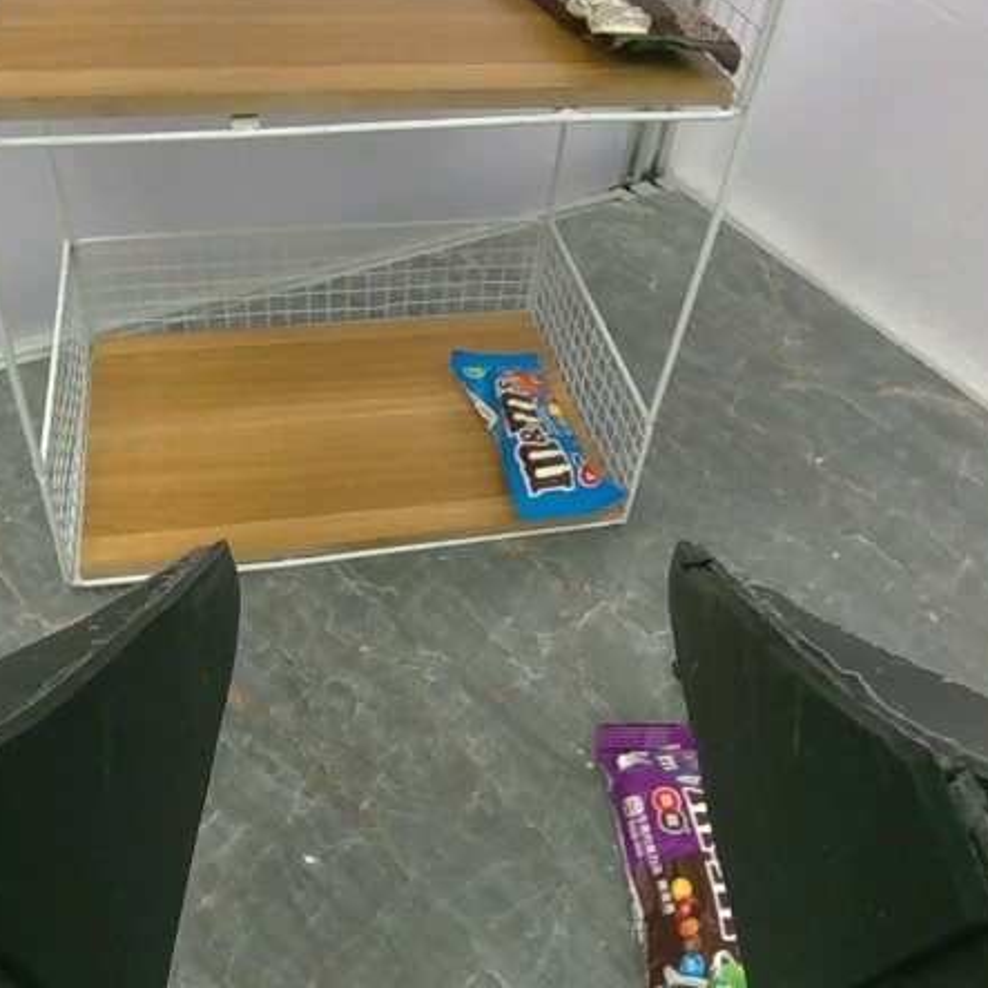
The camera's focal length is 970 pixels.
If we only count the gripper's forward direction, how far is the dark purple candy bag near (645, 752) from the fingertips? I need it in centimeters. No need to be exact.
9 centimeters
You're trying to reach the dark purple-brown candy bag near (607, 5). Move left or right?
right
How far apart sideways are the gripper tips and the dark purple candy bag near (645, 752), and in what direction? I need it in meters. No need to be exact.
right: 0.08 meters
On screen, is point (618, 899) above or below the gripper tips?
below
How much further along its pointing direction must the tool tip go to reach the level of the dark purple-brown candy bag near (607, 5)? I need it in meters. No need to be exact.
0.30 meters
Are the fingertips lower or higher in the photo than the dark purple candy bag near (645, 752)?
higher
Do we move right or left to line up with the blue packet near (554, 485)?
right
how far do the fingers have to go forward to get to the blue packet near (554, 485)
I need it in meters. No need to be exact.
0.24 meters
